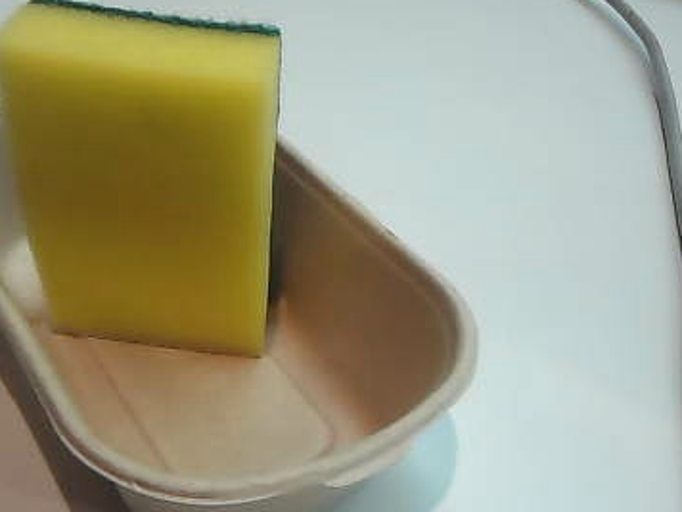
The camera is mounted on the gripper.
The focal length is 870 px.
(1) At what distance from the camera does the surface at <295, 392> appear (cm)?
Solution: 26.7 centimetres
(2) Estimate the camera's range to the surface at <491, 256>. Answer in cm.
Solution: 33.9 centimetres
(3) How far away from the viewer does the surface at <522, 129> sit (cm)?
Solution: 42.1 centimetres
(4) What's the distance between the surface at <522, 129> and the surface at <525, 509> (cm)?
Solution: 22.1 centimetres
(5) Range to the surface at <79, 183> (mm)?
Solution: 231 millimetres
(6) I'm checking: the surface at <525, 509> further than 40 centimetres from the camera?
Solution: no
